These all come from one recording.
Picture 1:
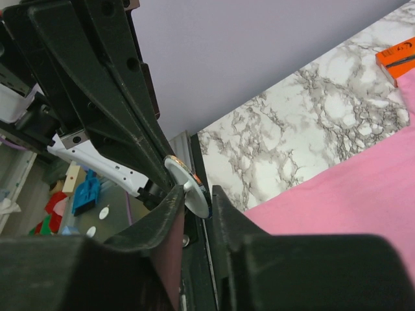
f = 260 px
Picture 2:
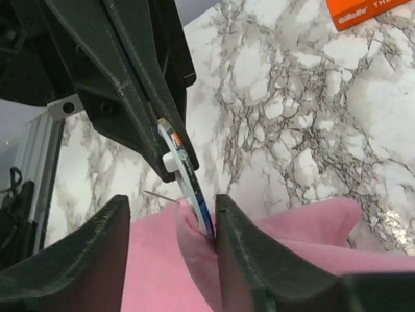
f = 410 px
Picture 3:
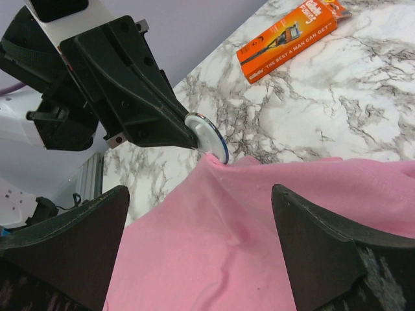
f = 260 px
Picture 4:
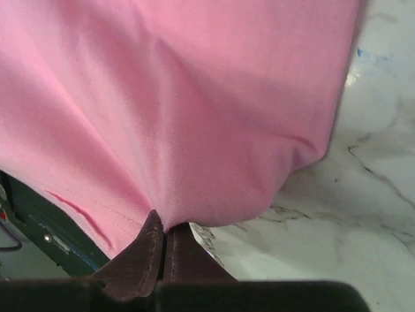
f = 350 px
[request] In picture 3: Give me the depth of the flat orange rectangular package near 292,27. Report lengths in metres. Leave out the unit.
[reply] 0.475
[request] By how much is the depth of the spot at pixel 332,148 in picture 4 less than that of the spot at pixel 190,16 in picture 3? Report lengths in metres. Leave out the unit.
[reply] 0.503
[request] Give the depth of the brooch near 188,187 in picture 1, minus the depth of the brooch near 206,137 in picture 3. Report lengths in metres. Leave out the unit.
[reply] -0.031
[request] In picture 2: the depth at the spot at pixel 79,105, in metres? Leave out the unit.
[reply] 0.211
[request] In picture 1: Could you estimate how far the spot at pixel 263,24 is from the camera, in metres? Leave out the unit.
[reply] 0.650
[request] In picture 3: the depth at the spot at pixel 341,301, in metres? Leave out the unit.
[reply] 0.073
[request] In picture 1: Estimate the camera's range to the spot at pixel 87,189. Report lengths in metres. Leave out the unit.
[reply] 0.923
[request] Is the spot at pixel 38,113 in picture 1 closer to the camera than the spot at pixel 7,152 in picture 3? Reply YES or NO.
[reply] YES
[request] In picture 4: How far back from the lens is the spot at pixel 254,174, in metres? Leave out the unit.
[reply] 0.146
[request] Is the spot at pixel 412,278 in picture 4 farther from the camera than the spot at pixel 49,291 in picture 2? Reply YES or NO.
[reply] YES
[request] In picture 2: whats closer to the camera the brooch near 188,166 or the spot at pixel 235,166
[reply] brooch near 188,166
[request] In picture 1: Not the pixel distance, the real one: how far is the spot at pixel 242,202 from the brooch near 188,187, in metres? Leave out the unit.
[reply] 0.439
